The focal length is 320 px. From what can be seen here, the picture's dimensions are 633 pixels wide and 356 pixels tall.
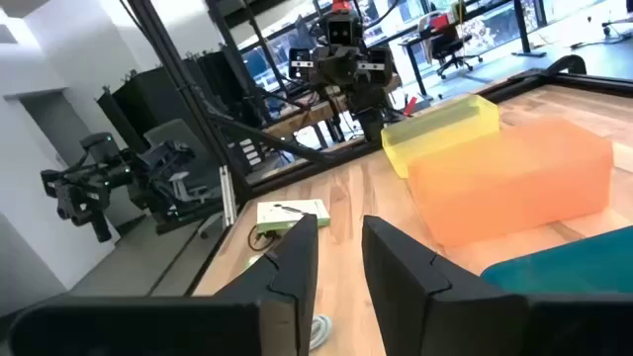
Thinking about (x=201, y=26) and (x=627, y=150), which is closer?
(x=627, y=150)

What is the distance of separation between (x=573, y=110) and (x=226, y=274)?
0.63 m

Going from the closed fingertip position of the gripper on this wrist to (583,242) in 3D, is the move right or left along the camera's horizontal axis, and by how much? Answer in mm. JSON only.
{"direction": "right", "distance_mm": 170}

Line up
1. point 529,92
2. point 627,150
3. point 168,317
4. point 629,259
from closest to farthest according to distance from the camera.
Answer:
point 168,317 < point 629,259 < point 627,150 < point 529,92

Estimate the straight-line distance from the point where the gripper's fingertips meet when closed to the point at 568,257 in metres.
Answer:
0.19

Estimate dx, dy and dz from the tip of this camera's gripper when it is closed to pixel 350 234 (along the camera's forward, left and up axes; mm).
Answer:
(361, -42, -63)

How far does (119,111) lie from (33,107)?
1.34 meters

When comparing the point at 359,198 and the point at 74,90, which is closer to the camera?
the point at 359,198

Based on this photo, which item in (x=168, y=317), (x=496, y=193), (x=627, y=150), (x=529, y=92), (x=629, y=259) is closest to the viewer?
(x=168, y=317)

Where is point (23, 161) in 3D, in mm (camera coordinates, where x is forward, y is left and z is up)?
(3300, 3023, 178)

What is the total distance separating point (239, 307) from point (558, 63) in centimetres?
84.7

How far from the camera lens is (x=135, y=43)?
367.6 centimetres

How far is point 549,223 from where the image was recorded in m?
0.33

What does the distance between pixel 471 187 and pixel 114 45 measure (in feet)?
14.26

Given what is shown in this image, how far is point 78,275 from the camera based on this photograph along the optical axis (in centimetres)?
339.1

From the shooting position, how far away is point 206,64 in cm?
306.6

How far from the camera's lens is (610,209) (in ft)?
1.02

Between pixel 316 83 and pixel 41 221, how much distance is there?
392.2 cm

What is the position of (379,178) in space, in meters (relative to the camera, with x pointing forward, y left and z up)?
(0.605, -0.121, 0.001)

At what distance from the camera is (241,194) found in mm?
822

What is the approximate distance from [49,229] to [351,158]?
3846mm

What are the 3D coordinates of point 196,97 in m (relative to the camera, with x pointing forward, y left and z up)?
(0.744, 0.275, 0.189)

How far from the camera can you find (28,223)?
3132 millimetres

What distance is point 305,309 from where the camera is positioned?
0.07m

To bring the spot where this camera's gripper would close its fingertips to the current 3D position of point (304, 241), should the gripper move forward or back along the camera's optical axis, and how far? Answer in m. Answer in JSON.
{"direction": "back", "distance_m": 0.026}

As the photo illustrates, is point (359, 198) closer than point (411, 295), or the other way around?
point (411, 295)

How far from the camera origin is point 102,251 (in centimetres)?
373.9
